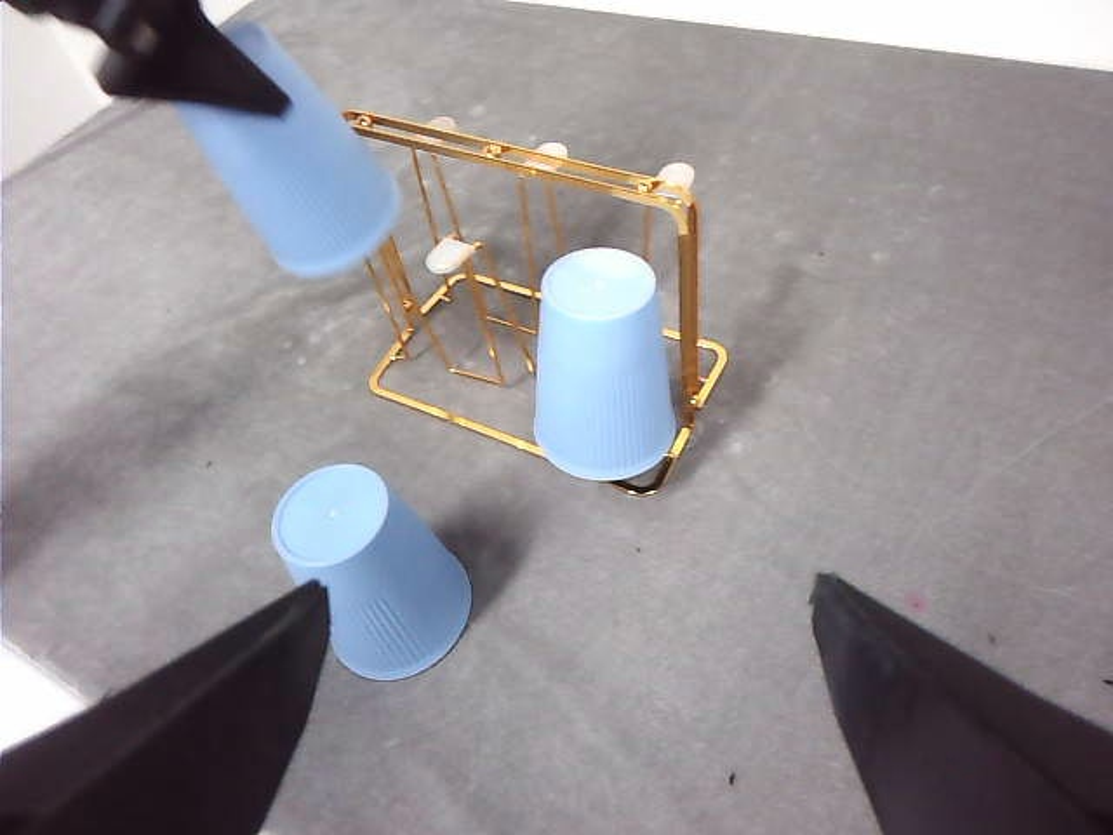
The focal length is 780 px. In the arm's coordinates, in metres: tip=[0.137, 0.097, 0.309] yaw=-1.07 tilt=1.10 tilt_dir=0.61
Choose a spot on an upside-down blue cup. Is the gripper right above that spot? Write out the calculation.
Upside-down blue cup: at (298, 166)
Spot straight below the gripper: below the image
Error right in the image: about -0.144 m
Error up in the image: about 0.268 m
Image right, in the arm's axes = (cos(yaw), sin(yaw)) = (cos(-1.07), sin(-1.07)) = (0.480, -0.877)
Image up, in the arm's axes = (-sin(yaw), cos(yaw)) = (0.877, 0.480)
Move = error right * image right + error up * image up = -0.144 * (0.480, -0.877) + 0.268 * (0.877, 0.480) = (0.166, 0.255) m
New position = tip + move = (0.137, 0.097) + (0.166, 0.255) = (0.303, 0.352) m
Distance to move = sqrt(0.166^2 + 0.255^2) = 0.304 m
Lined up (within 0.02 m)? 0.304 >= 0.02, so no
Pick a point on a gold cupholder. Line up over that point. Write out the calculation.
Gold cupholder: at (524, 166)
Spot straight below the gripper: below the image
Error right in the image: about -0.047 m
Error up in the image: about 0.304 m
Image right, in the arm's axes = (cos(yaw), sin(yaw)) = (cos(-1.07), sin(-1.07)) = (0.480, -0.877)
Image up, in the arm's axes = (-sin(yaw), cos(yaw)) = (0.877, 0.480)
Move = error right * image right + error up * image up = -0.047 * (0.480, -0.877) + 0.304 * (0.877, 0.480) = (0.244, 0.187) m
New position = tip + move = (0.137, 0.097) + (0.244, 0.187) = (0.381, 0.284) m
Distance to move = sqrt(0.244^2 + 0.187^2) = 0.307 m
Already lined up (within 0.02 m)? 0.307 >= 0.02, so no
